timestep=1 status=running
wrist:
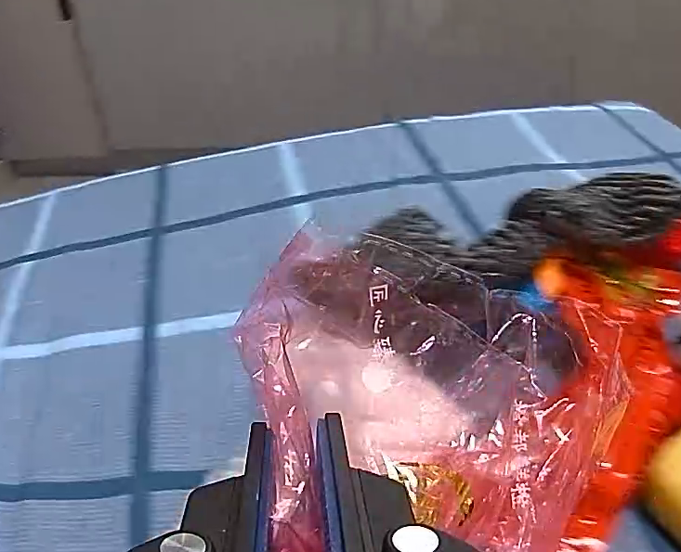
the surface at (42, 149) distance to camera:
1.61 m.
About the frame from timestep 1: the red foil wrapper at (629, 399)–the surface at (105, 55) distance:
1.51 m.
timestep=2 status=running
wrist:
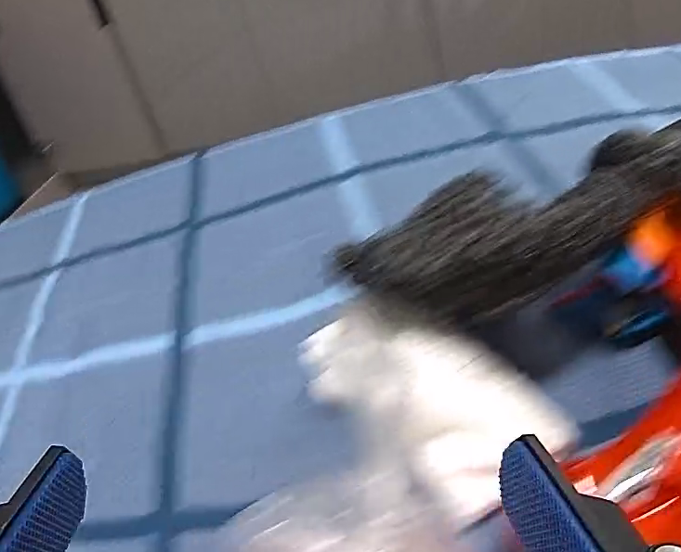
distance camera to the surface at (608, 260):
0.19 m.
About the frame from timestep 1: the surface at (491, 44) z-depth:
1.15 m.
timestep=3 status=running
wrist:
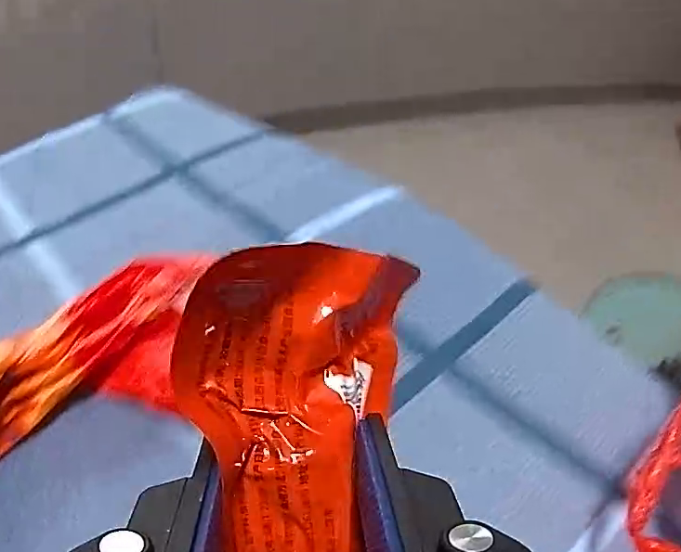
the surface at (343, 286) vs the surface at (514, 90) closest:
The surface at (343, 286).
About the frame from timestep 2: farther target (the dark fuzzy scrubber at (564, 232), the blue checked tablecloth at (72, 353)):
The blue checked tablecloth.
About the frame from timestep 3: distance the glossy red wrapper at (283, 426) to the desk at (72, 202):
0.28 m.
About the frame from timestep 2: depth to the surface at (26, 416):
0.26 m.
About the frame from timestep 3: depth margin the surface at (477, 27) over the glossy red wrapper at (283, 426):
1.15 m.
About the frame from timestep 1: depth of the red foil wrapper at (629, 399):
0.21 m.
